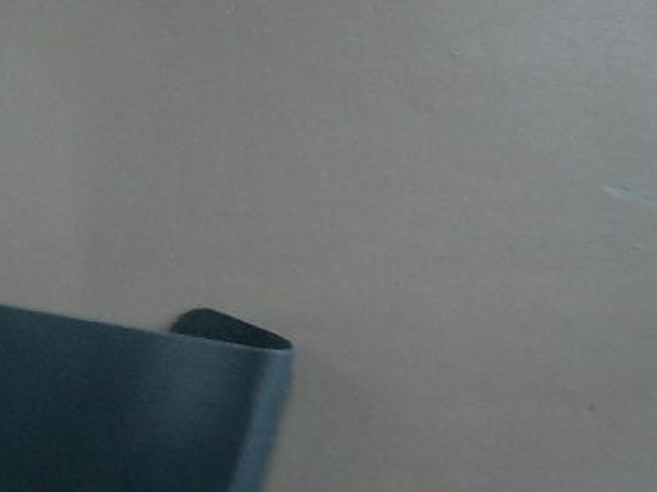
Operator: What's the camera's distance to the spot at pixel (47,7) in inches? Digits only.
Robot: 10.9
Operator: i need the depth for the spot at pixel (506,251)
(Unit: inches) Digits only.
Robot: 9.6
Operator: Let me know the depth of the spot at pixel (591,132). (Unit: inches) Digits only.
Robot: 9.6
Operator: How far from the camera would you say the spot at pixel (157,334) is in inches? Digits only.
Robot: 10.1
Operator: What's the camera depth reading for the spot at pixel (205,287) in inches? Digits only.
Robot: 10.1
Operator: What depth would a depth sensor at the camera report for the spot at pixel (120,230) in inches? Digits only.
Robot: 10.4
